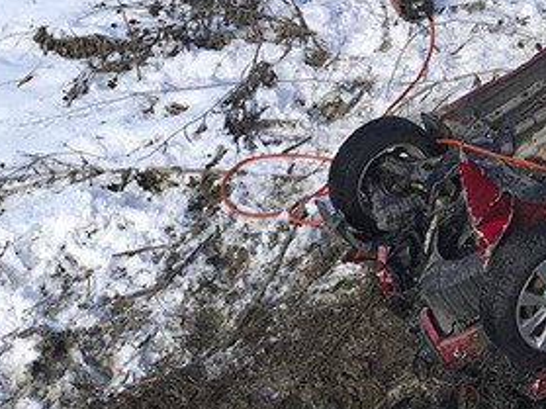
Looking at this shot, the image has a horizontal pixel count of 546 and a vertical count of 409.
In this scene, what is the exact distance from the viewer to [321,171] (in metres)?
7.29

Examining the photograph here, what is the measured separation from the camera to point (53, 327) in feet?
21.8

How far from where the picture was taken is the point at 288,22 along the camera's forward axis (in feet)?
27.8

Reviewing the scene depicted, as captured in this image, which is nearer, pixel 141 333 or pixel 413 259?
pixel 413 259

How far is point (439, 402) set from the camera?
5.35 metres

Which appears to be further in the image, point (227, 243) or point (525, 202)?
point (227, 243)

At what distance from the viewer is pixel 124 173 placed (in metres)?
7.58

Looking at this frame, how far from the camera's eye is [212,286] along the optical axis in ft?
22.0

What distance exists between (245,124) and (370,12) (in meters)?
1.54

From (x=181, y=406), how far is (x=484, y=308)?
2026mm

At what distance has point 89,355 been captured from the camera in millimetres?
6457

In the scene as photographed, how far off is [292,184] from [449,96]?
50.6 inches

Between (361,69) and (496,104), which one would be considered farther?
(361,69)

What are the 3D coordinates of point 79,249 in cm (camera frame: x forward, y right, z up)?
(710, -121, -29)

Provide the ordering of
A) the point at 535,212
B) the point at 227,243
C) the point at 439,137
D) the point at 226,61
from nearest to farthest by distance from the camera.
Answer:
the point at 535,212 → the point at 439,137 → the point at 227,243 → the point at 226,61

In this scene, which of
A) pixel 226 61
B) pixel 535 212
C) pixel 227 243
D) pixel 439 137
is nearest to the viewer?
pixel 535 212

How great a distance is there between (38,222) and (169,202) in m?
0.84

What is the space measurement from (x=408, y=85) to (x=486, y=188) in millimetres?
2955

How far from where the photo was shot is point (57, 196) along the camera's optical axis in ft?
24.4

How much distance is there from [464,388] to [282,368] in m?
1.23

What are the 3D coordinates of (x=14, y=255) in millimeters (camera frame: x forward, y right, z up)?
(7157, -1616, -325)

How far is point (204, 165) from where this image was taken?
7510 mm

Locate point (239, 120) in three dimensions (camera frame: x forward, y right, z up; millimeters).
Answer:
(7782, -228, 592)
